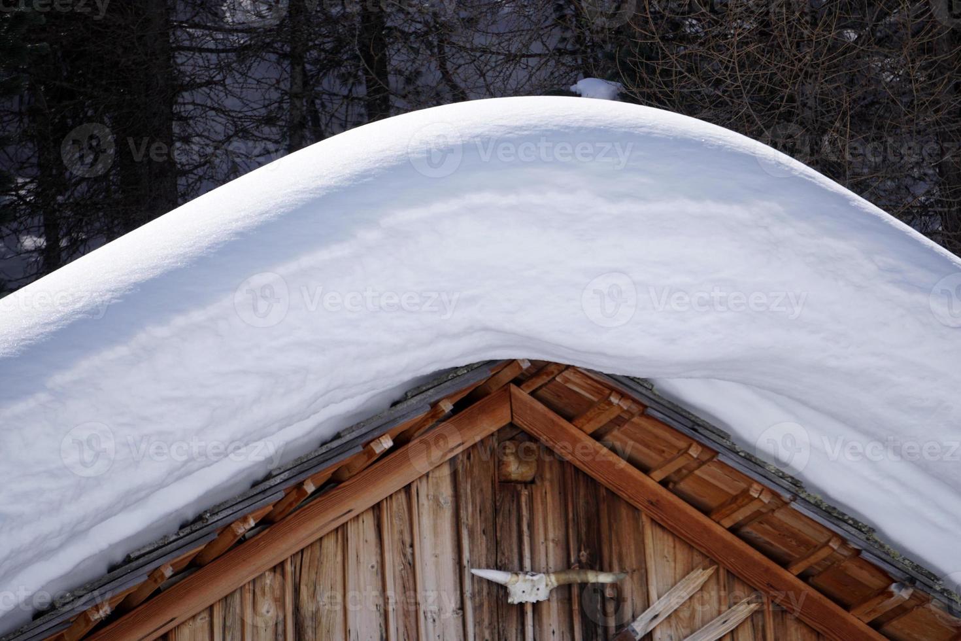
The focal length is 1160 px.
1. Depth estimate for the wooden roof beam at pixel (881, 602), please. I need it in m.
4.51
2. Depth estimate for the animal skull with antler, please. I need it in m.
4.85
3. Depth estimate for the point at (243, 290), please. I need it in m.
3.33
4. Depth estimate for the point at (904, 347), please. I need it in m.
3.61
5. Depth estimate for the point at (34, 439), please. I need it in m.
3.19
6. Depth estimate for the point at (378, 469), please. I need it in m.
4.63
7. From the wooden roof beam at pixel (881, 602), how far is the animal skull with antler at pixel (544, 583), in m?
1.34
